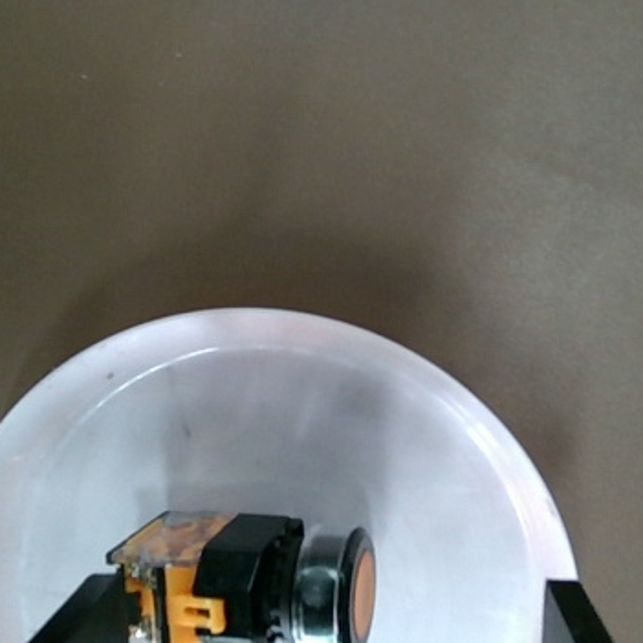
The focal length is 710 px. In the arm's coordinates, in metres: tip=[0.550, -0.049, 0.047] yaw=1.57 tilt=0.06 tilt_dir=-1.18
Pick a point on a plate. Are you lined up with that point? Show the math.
Plate: at (235, 409)
Where the gripper would land: (351, 555)
Error right in the picture ≈ -0.037 m
Error up in the picture ≈ 0.033 m
Picture right, in the arm's axes = (cos(yaw), sin(yaw)) = (cos(1.57), sin(1.57)) = (0.001, 1.000)
Picture up, in the arm's axes = (-sin(yaw), cos(yaw)) = (-1.000, 0.001)
Move = error right × picture right + error up × picture up = -0.037 × (0.001, 1.000) + 0.033 × (-1.000, 0.001) = (-0.033, -0.037) m
Goal = tip + move = (0.550, -0.049) + (-0.033, -0.037) = (0.517, -0.086) m
Distance to move = √((-0.033)² + (-0.037)²) = 0.050 m
Lined up (within 0.02 m)? 0.050 ≥ 0.02, so no
